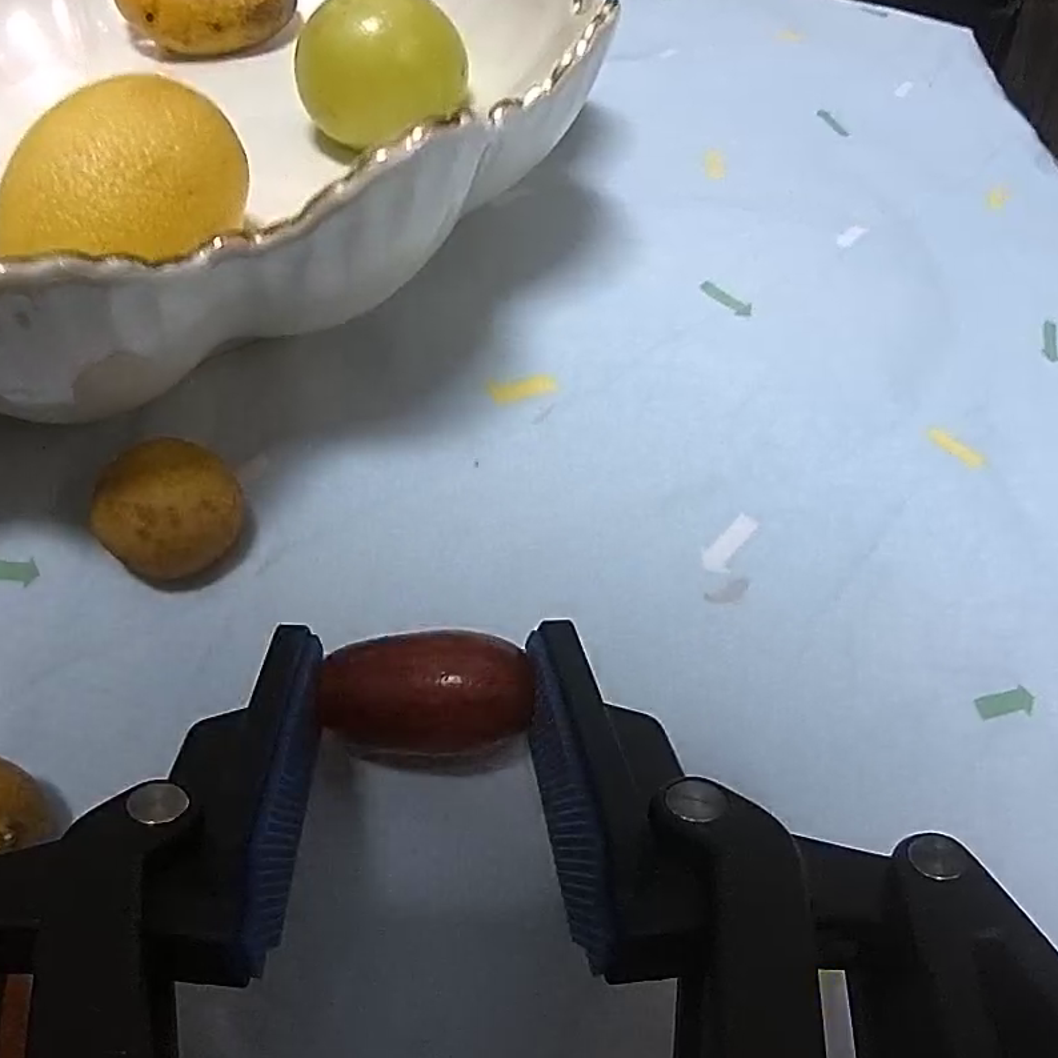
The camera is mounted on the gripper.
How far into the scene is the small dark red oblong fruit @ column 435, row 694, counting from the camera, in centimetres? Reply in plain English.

The z-distance from the camera to the small dark red oblong fruit @ column 435, row 694 is 11 centimetres.

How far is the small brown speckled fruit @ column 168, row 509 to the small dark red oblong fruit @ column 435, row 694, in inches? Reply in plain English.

The real-world distance between the small brown speckled fruit @ column 168, row 509 and the small dark red oblong fruit @ column 435, row 694 is approximately 2 inches.

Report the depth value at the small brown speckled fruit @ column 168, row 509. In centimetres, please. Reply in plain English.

Seen from the camera, the small brown speckled fruit @ column 168, row 509 lies at a depth of 14 centimetres.

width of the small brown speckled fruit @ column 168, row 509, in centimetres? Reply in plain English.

The real-world width of the small brown speckled fruit @ column 168, row 509 is close to 3 centimetres.

